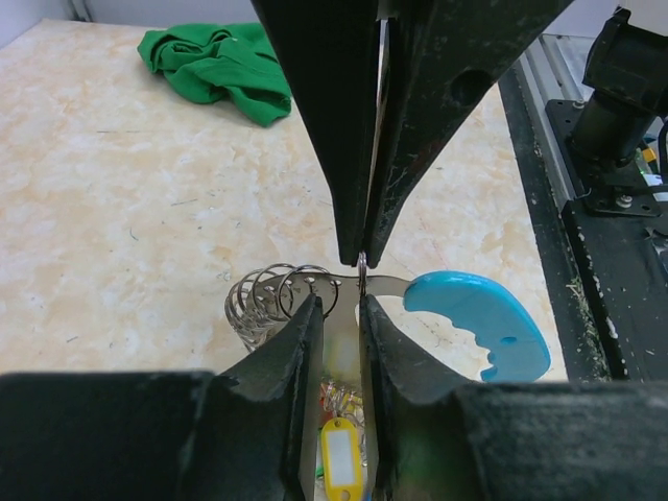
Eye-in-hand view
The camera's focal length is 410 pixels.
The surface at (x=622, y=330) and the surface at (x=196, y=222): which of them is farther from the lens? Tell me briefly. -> The surface at (x=196, y=222) is farther.
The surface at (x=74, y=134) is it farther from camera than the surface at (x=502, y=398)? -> yep
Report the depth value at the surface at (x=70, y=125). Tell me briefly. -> 0.465 m.
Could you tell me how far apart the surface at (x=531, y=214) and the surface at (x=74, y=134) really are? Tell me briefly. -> It's about 0.506 m.
